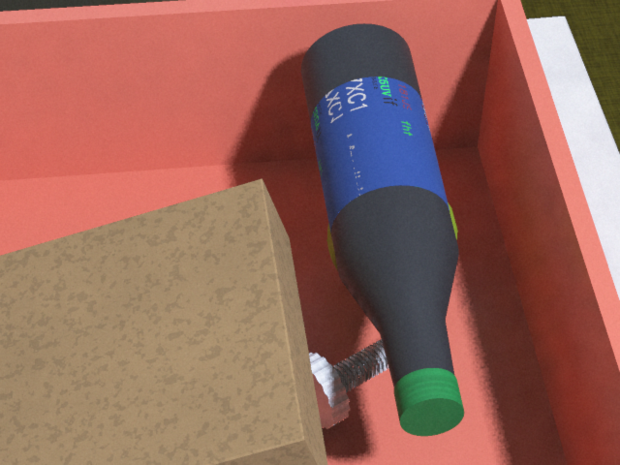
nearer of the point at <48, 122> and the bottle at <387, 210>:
the bottle at <387, 210>
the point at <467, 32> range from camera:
1018 mm
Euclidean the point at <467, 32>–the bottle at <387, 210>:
184 mm
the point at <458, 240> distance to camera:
1033 mm
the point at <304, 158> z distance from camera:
1074 mm
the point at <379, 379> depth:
963 mm
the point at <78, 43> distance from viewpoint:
986 mm
